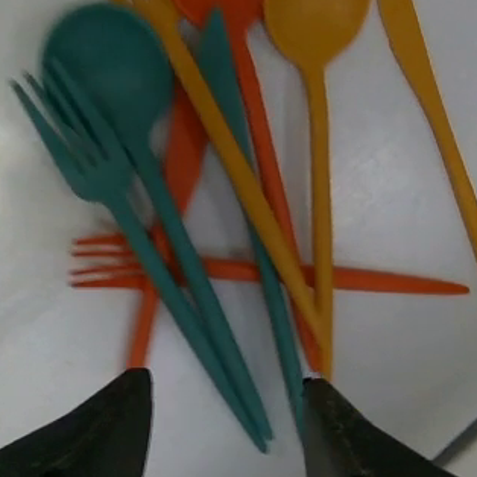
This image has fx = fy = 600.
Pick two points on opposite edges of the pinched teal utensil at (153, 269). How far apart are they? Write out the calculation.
Real size ≈ 16.3 cm
Endpoints: (51, 90), (255, 446)
Size in pixels = √((255 - 51)² + (446 - 90)²) = 410 px
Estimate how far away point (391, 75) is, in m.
0.23
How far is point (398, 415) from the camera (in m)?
0.28
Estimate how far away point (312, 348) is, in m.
0.25
